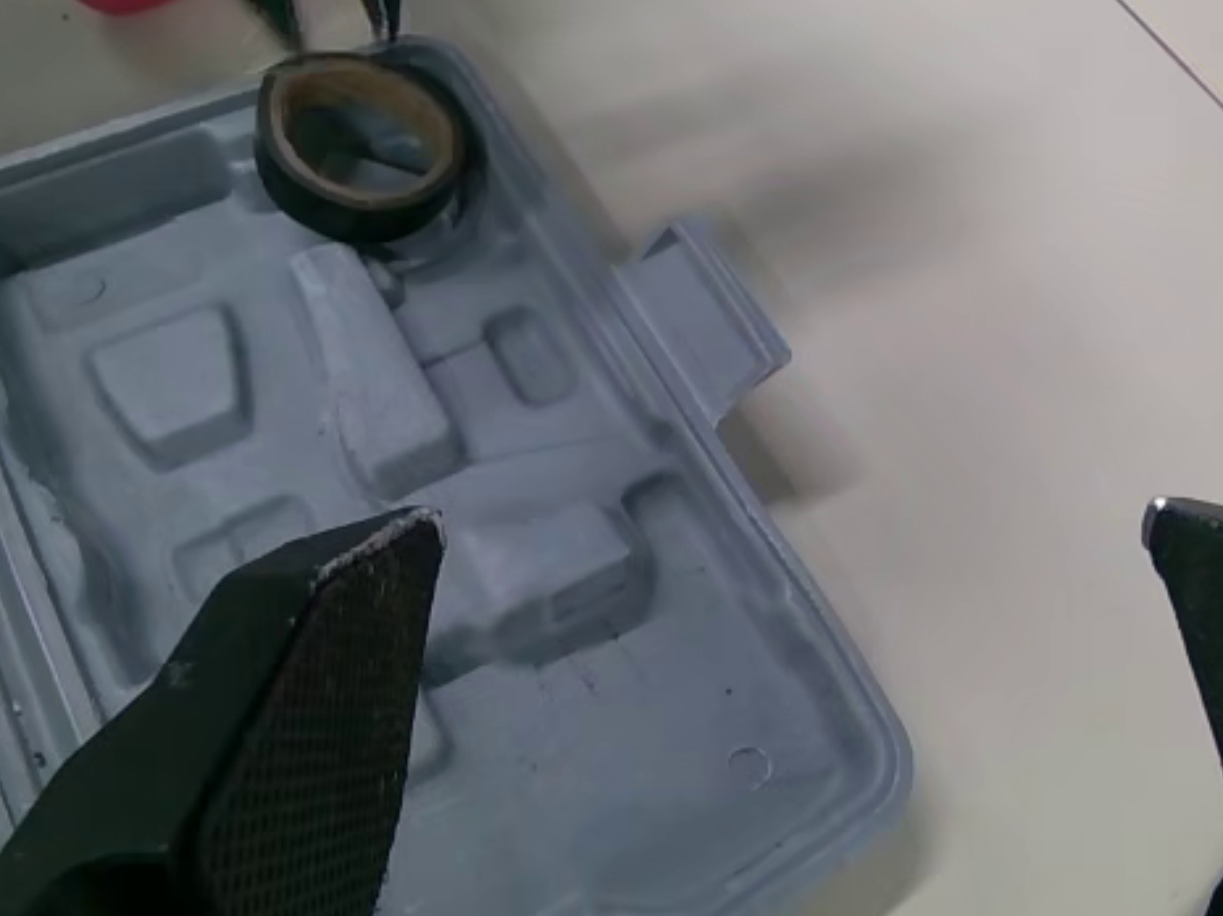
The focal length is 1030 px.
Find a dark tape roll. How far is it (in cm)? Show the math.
Pixel: (311, 90)
Edges: (256, 150), (466, 150)
Size in pixels = 466 − 256 = 210 px
Real size ≈ 4.4 cm
Depth = focal length × real size ÷ size in pixels = 1030 × 4.4 ÷ 210 = 21.6 cm
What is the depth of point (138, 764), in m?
0.061
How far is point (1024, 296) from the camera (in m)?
0.255
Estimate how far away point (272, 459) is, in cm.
20.2
